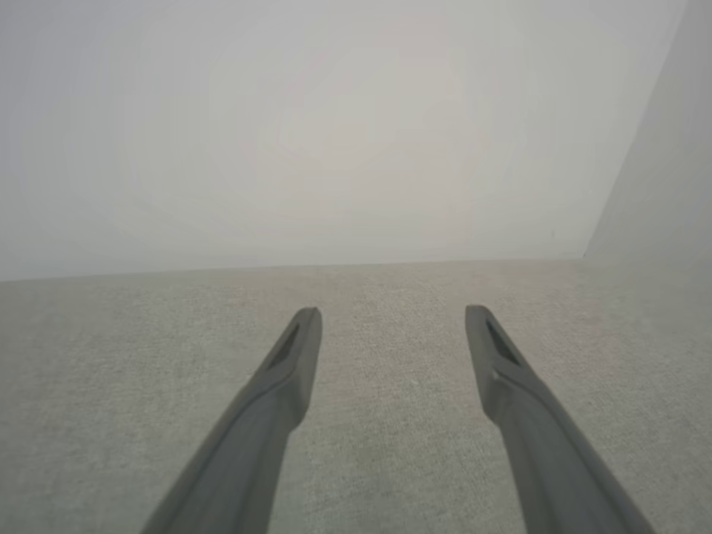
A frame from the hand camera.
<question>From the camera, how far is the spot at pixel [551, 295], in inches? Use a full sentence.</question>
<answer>The distance between the lens and the spot at pixel [551, 295] is 12.6 in.</answer>
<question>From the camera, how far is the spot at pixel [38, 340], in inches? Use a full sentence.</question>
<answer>The distance between the lens and the spot at pixel [38, 340] is 9.9 in.</answer>
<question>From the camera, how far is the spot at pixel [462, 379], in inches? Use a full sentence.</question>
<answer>The distance between the lens and the spot at pixel [462, 379] is 8.7 in.</answer>
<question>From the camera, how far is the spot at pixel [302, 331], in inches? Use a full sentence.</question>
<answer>The distance between the lens and the spot at pixel [302, 331] is 3.7 in.</answer>
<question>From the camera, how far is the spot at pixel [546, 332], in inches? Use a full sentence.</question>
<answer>The distance between the lens and the spot at pixel [546, 332] is 10.5 in.</answer>
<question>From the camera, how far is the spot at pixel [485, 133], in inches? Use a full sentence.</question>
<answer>The distance between the lens and the spot at pixel [485, 133] is 21.1 in.</answer>
